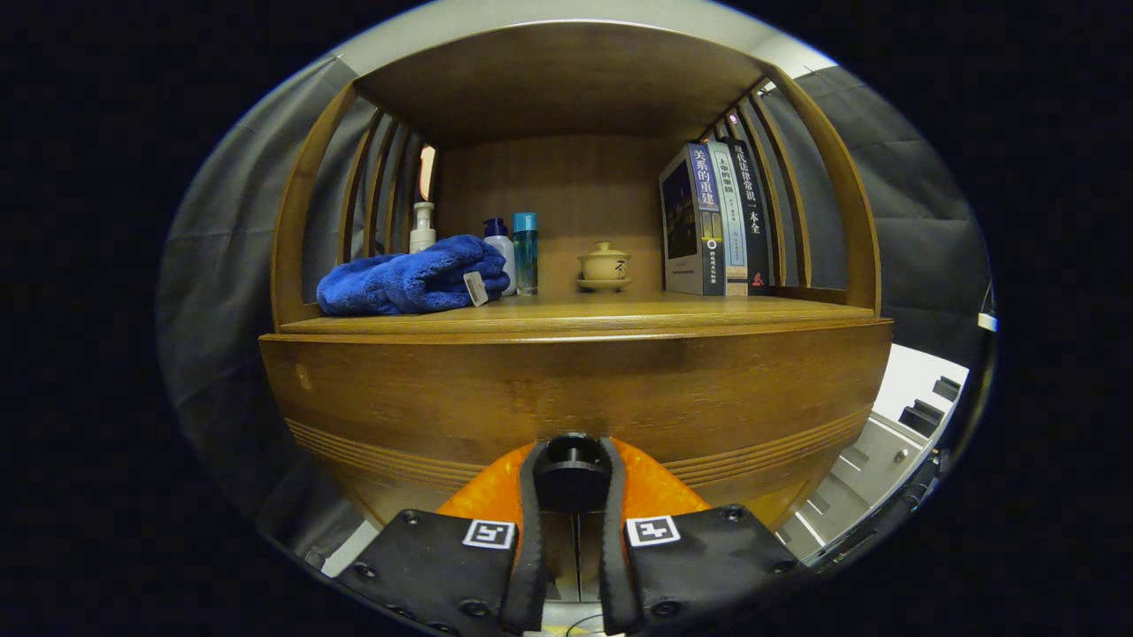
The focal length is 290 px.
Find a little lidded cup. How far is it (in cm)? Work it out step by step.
Pixel: (605, 265)
Endpoints: (581, 266), (627, 266)
Size in the image = 627 − 581 = 46 px
Actual size ≈ 7.2 cm
Depth = focal length × actual size / size in the image = 290 × 7.2 / 46 = 45.4 cm
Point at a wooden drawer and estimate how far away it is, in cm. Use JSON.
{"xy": [575, 389], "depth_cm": 17.6}
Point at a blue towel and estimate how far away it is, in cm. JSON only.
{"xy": [412, 281], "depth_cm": 19.4}
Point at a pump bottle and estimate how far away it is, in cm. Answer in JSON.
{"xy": [421, 227], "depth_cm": 41.2}
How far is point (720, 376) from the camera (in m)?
0.175
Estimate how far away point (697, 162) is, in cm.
30.8
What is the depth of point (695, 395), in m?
0.177
